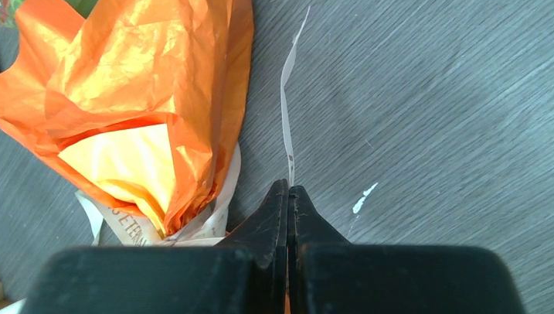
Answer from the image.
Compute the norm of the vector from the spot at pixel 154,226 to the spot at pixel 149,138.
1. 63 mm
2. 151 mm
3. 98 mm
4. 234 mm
1.
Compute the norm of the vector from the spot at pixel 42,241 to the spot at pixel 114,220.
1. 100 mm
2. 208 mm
2.
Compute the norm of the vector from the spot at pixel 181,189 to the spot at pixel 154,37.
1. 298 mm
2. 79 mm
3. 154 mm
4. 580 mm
2.
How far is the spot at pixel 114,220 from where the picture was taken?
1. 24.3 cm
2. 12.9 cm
1.
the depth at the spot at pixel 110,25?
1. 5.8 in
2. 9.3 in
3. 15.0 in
1.
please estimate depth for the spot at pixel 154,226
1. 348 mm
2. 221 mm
2.
